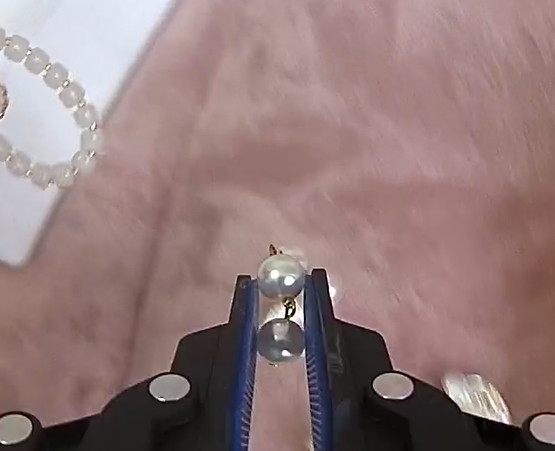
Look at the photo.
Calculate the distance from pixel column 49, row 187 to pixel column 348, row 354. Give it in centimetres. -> 29.7 cm.
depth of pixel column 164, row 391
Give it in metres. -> 0.079 m.
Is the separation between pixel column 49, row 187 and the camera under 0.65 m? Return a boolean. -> True
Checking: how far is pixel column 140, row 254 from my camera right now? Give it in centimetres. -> 28.8 cm.
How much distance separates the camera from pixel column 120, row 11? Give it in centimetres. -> 34.8 cm.
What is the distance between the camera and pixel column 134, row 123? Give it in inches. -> 13.4 in.
